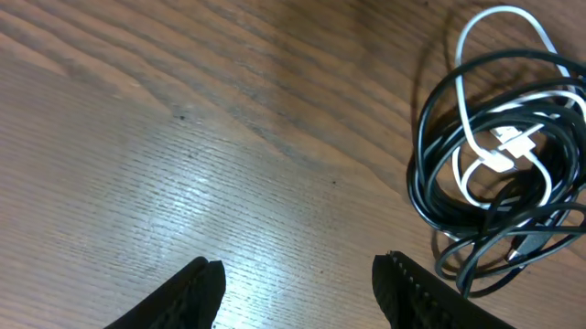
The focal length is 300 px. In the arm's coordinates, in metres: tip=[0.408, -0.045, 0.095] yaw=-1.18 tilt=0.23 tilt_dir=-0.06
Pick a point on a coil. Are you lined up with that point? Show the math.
Coil: pixel (504, 174)
Going straight down, the gripper lands at: (277, 178)
Offset right in the picture ≈ 0.158 m
Offset up in the picture ≈ 0.002 m
Picture right, in the arm's axes = (cos(yaw), sin(yaw)) = (cos(-1.18), sin(-1.18)) = (0.381, -0.925)
Picture up, in the arm's axes = (-sin(yaw), cos(yaw)) = (0.925, 0.381)
Move = offset right · picture right + offset up · picture up = 0.158 · (0.381, -0.925) + 0.002 · (0.925, 0.381) = (0.062, -0.145) m
Target = tip + move = (0.408, -0.045) + (0.062, -0.145) = (0.470, -0.190) m
Length of the move = √(0.062² + (-0.145)²) = 0.158 m
Lined up (within 0.02 m)? 0.158 ≥ 0.02, so no
